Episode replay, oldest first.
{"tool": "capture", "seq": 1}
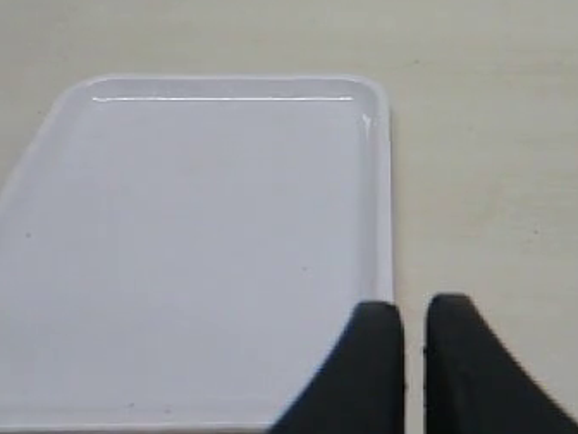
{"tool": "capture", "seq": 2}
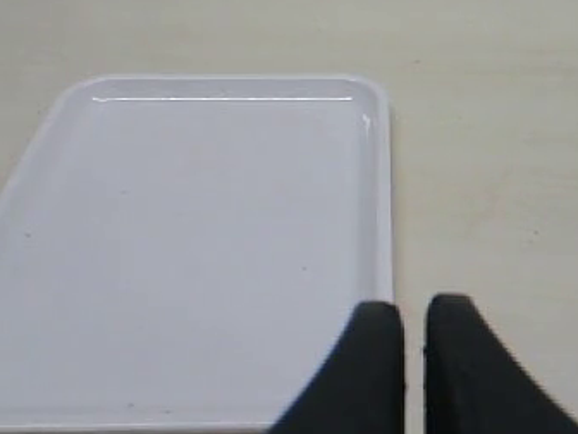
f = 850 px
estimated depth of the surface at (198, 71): 23.0 in.
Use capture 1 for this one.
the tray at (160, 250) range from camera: 17.1 in.
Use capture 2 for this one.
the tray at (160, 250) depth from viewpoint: 17.1 in.
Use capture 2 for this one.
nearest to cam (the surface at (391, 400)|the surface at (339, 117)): The surface at (391, 400).
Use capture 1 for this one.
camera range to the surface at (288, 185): 18.6 in.
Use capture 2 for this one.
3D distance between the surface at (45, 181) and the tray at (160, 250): 3.5 in.
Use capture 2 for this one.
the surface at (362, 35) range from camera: 24.5 in.
